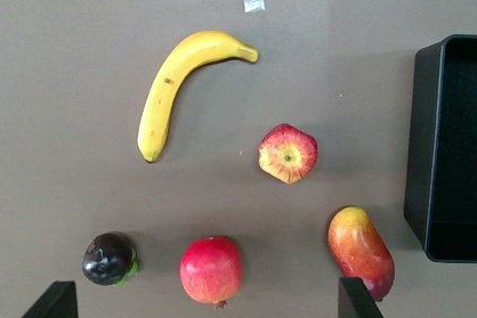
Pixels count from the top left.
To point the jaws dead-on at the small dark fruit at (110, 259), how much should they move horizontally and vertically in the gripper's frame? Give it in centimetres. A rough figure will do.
15 cm to the left, 14 cm down
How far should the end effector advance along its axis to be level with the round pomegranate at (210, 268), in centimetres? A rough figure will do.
Around 34 cm
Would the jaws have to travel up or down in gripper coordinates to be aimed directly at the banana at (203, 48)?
Up
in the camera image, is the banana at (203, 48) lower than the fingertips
No
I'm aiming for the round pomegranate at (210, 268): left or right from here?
Left
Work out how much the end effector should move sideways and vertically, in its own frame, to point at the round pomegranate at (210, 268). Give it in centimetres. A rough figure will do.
2 cm to the left, 14 cm down
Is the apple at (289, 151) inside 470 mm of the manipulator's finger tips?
Yes
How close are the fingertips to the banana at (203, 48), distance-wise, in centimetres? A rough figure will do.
Around 38 cm
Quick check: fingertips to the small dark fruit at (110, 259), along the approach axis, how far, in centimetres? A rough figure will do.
Around 36 cm
